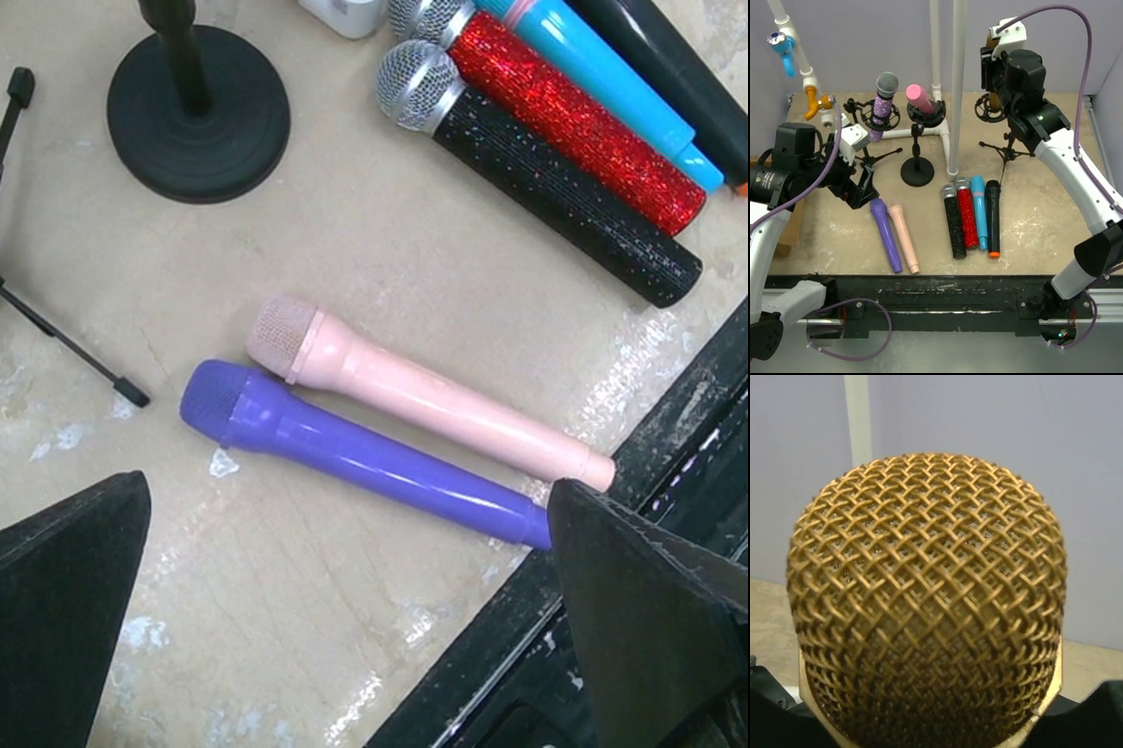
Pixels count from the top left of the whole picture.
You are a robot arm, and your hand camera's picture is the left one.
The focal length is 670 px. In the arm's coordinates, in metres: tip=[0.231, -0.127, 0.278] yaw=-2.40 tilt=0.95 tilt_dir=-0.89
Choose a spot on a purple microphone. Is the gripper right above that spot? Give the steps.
Purple microphone: at (366, 457)
Going straight down, the gripper lands at: (329, 463)
Offset right in the image ≈ 0.021 m
Offset up in the image ≈ 0.004 m
Image right, in the arm's axes = (cos(yaw), sin(yaw)) = (cos(-2.40), sin(-2.40)) = (-0.737, -0.675)
Image up, in the arm's axes = (-sin(yaw), cos(yaw)) = (0.675, -0.737)
Move = offset right × image right + offset up × image up = 0.021 × (-0.737, -0.675) + 0.004 × (0.675, -0.737) = (-0.013, -0.017) m
Goal = tip + move = (0.231, -0.127) + (-0.013, -0.017) = (0.218, -0.144) m
Length of the move = √((-0.013)² + (-0.017)²) = 0.021 m
Lined up (within 0.02 m)? 0.021 ≥ 0.02, so no
